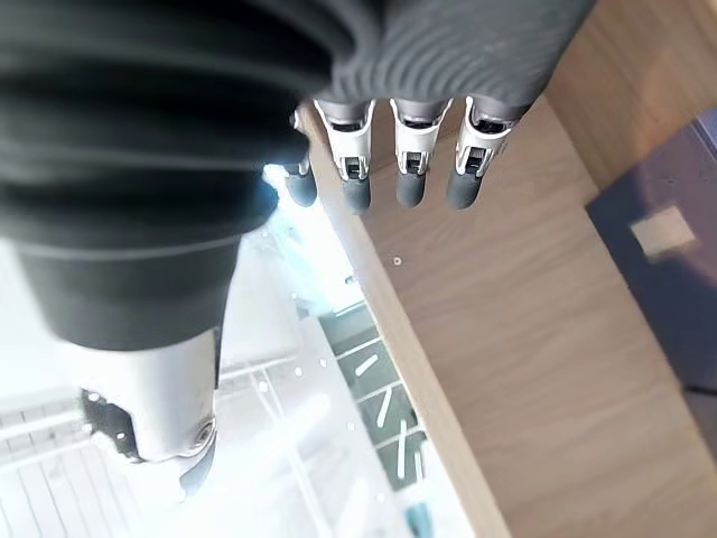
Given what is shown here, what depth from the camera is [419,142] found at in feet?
0.489

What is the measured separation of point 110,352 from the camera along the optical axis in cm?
6.7

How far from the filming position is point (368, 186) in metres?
0.180

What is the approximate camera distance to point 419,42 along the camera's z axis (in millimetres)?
65

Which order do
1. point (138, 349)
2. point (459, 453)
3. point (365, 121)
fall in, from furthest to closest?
point (459, 453) > point (365, 121) > point (138, 349)

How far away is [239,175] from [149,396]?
5.6cm

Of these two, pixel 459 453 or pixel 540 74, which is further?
pixel 459 453

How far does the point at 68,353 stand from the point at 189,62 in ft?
0.179

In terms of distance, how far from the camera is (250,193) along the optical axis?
0.208 ft

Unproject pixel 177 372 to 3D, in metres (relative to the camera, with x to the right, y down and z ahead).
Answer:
(-0.037, 0.020, 0.081)

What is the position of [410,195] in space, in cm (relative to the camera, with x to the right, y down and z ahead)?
(3.7, -4.8, 18.7)

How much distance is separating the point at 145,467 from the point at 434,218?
0.528 m

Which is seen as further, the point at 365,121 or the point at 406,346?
the point at 406,346

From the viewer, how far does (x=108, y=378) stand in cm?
7.3

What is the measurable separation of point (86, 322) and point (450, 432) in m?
0.198

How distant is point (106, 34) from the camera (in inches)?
1.51

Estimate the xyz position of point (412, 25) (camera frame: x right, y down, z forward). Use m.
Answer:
(0.013, -0.046, 0.062)

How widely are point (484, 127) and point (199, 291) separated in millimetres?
115

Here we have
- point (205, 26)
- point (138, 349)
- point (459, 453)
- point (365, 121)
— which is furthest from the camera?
point (459, 453)

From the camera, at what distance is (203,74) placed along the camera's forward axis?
0.047 meters

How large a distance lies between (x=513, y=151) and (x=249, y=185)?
0.616 meters

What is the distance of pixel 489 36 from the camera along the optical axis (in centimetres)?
6.4
